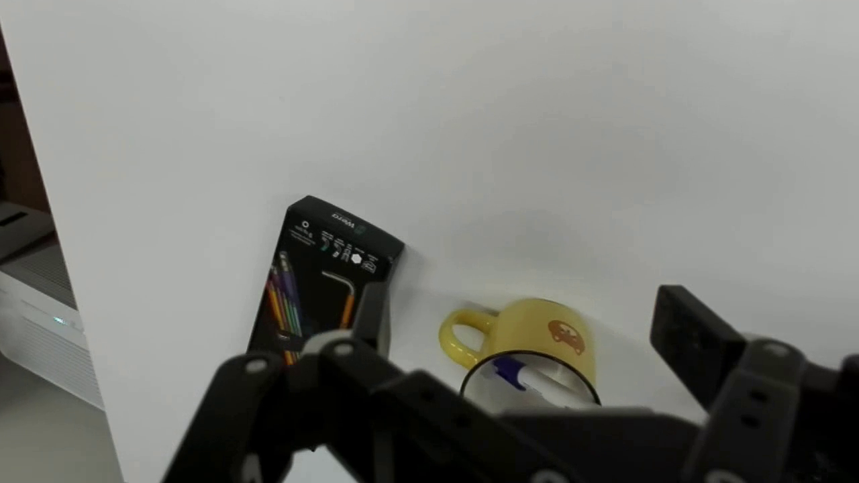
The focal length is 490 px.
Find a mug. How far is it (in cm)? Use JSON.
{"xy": [535, 353], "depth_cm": 31.9}
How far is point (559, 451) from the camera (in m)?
0.086
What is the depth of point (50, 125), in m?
0.471
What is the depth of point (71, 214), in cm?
50.8
